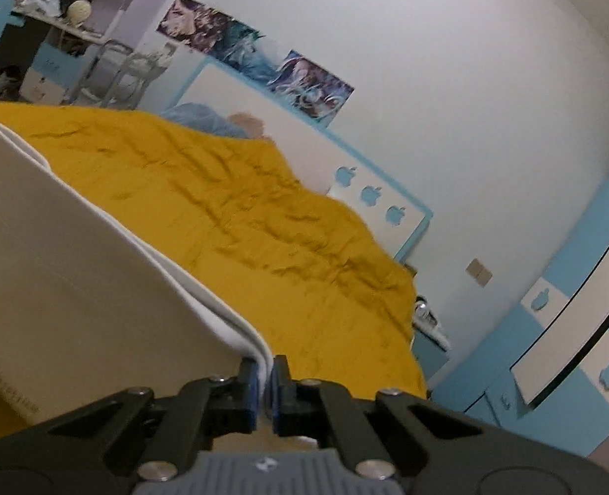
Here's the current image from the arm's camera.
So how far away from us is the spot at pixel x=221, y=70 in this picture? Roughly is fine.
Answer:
I'd say 1.9 m.
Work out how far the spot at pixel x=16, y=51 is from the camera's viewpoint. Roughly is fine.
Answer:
Depth: 1.6 m.
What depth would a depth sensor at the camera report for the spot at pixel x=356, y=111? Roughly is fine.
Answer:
1.9 m from the camera.
